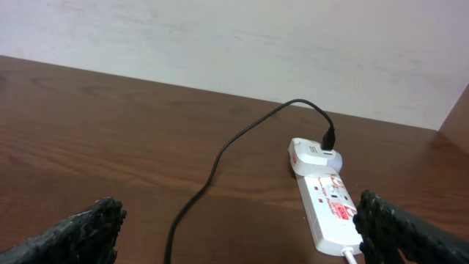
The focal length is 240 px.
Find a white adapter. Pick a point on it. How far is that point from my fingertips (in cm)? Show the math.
Where the fingertips would meet: pixel (231, 218), depth: about 9.5 cm
White adapter: pixel (316, 163), depth: about 33.6 cm
Ahead = object depth - fingertip depth = 33.6 - 9.5 = 24.1 cm
Right of the fingertips: about 12.0 cm
Down from the fingertips: about 1.2 cm
Distance = sqrt(ahead^2 + right^2 + down^2) = sqrt(24.1^2 + 12.0^2 + 1.2^2) = 26.9 cm
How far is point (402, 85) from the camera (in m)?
0.589
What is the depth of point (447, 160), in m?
0.498
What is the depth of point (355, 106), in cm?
62.4
